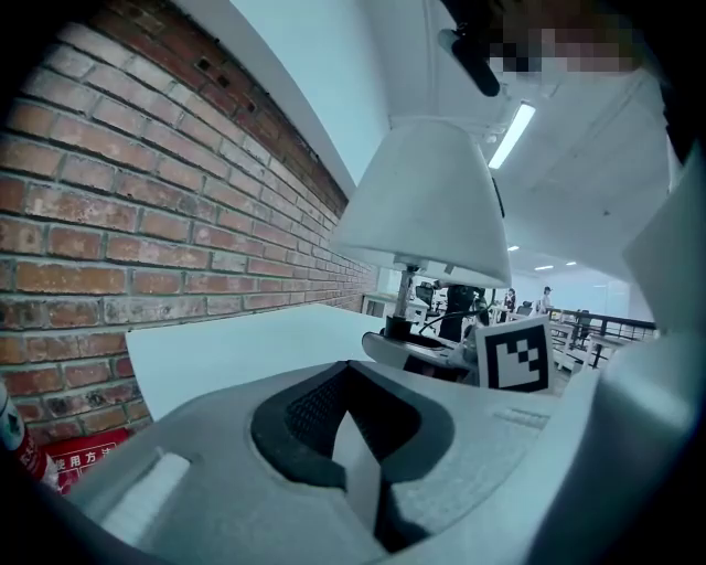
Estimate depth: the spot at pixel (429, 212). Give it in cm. about 11.3 centimeters
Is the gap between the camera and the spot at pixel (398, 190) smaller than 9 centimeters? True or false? false
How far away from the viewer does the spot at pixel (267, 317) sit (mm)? about 519 millimeters
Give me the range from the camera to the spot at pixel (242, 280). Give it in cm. about 45.2 centimeters
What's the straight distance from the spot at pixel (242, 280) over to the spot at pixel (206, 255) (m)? about 0.136 meters
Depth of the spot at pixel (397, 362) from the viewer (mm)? about 153 millimeters
